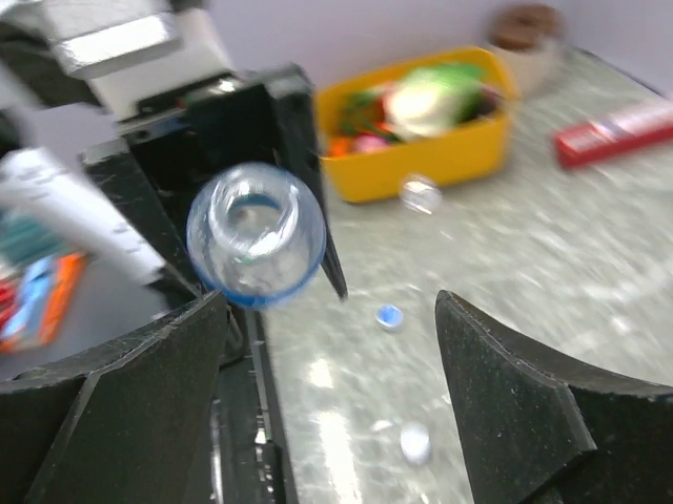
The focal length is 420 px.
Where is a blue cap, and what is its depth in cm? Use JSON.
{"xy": [389, 315], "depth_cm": 54.9}
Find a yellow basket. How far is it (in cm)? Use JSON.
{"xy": [470, 151], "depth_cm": 60.3}
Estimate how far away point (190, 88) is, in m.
0.197
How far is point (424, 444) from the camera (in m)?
0.457
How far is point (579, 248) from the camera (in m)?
0.543
